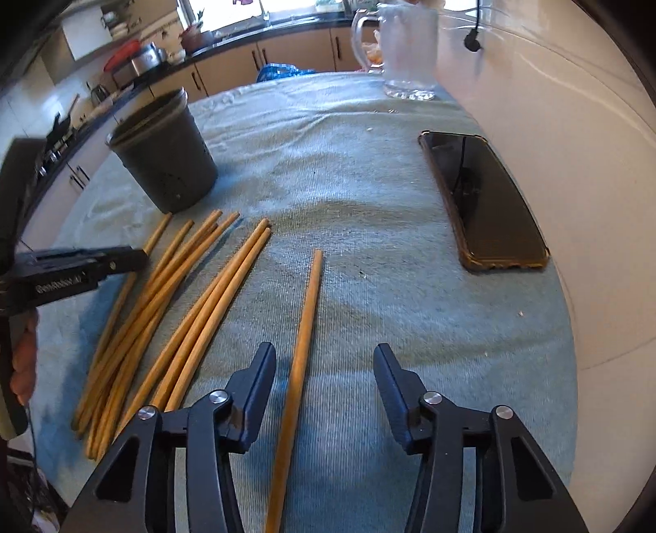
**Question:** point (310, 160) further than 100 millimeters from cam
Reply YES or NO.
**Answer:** YES

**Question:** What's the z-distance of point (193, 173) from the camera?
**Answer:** 187 millimeters

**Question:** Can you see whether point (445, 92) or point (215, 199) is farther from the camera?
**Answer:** point (445, 92)

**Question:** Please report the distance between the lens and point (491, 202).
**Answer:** 158 millimeters

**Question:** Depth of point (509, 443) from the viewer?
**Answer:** 49 millimeters

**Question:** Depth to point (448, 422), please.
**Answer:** 63 millimeters

